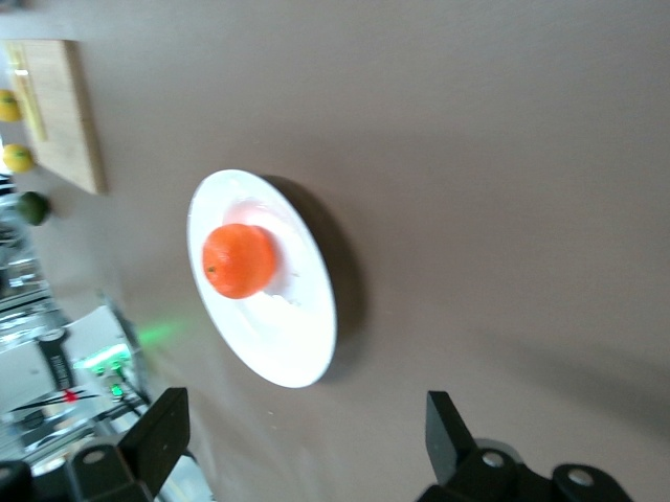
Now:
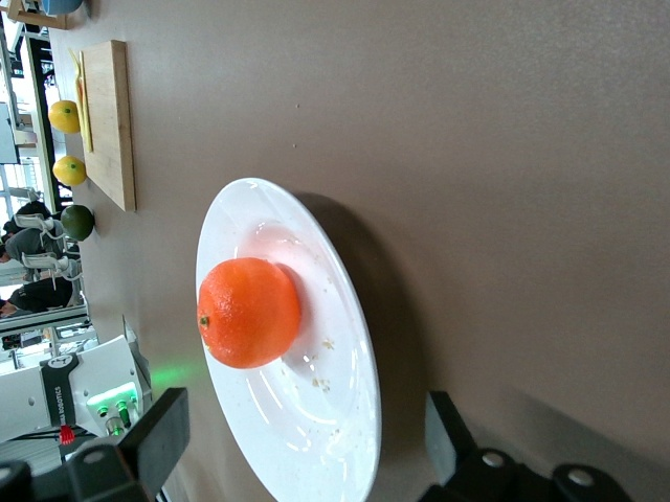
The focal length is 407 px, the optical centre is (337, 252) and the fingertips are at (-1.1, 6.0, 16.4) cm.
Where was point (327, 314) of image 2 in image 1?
[293, 256]
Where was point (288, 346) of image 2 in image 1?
[269, 280]
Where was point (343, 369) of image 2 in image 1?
[308, 288]
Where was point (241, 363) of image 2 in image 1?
[240, 294]
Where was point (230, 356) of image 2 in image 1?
[232, 290]
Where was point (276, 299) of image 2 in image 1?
[258, 249]
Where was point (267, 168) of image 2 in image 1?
[236, 156]
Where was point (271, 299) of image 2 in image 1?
[255, 250]
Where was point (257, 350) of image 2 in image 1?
[249, 284]
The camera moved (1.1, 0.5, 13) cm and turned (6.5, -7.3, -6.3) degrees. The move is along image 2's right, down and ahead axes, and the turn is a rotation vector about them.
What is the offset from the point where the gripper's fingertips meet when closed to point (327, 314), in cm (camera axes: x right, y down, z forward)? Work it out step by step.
Match in image 1: (293, 256)
Lens distortion: small
With the camera's turn undone = (293, 256) rotated by (-6.5, 7.3, 6.3) degrees = (342, 300)
Parallax in x = 342 - 327 = 15 px
Pixels from centre = 342 - 337 = 5 px
Depth = (focal length * move right - pixels from centre * move ahead) / parallax = (407 * 1.1 - 5 * 13) / 15 = (447.7 - 65) / 15 = 382.7 / 15 = 25.5 cm
Right of the camera = (x - centre x) * depth / focal length = (327 - 337) * 25.5 / 407 = -0.6 cm
Down from the camera = (y - centre y) * depth / focal length = (314 - 252) * 25.5 / 407 = 3.9 cm
Offset = (right, down, depth) - fingertips = (-0.6, 3.9, 25.5) - (-1.1, 6.0, 16.4) = (0.5, -2.1, 9.1) cm
Is that point where the fingertips would close? no
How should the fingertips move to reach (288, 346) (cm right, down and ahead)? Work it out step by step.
Match in image 1: (269, 280)
Lens distortion: small
With the camera's turn undone = (269, 280) rotated by (-6.5, 7.3, 6.3) degrees = (316, 321)
Parallax in x = 316 - 288 = 28 px
Pixels from centre = 316 - 337 = -21 px
Depth = (focal length * move right - pixels from centre * move ahead) / parallax = (407 * 1.1 - (-21) * 13) / 28 = (447.7 - (-273)) / 28 = 720.7 / 28 = 25.7 cm
Right of the camera = (x - centre x) * depth / focal length = (288 - 337) * 25.7 / 407 = -3.1 cm
Down from the camera = (y - centre y) * depth / focal length = (346 - 252) * 25.7 / 407 = 5.9 cm
Offset = (right, down, depth) - fingertips = (-3.1, 5.9, 25.7) - (-1.1, 6.0, 16.4) = (-2.0, -0.1, 9.3) cm
Is that point where the fingertips would close? no
